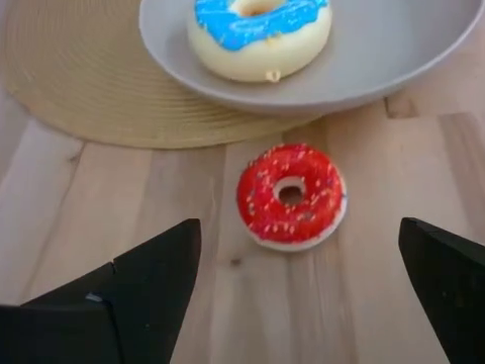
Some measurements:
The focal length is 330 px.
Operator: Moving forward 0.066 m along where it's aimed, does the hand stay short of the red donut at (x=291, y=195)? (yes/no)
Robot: no
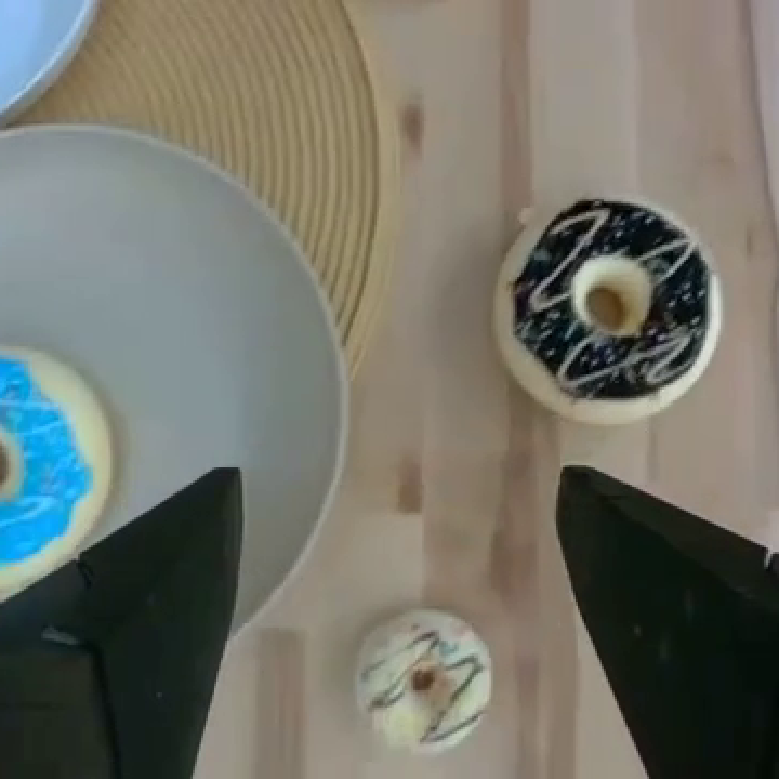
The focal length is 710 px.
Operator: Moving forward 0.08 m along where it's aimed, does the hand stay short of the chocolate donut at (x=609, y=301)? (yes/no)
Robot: yes
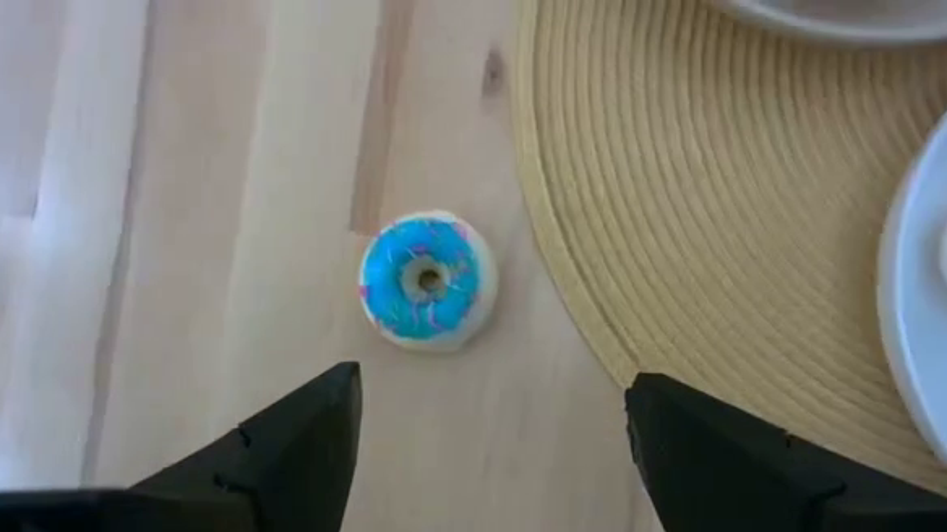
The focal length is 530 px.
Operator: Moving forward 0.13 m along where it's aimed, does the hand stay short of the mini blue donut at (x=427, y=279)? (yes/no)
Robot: no
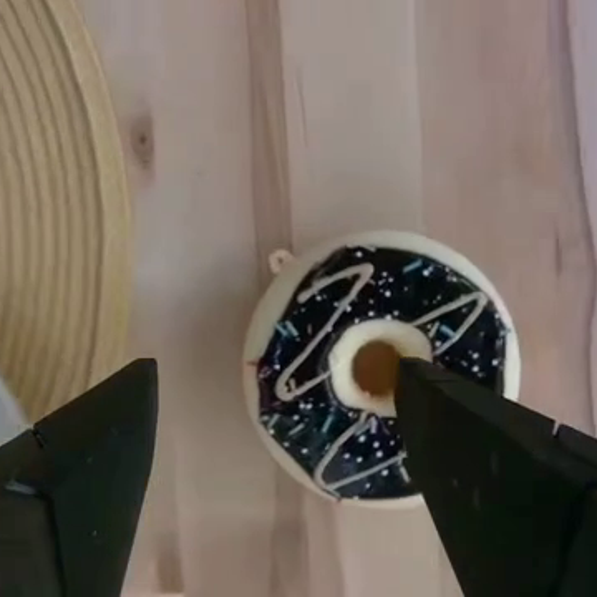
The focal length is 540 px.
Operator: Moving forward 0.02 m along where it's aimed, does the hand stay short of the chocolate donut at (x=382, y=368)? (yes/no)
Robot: yes
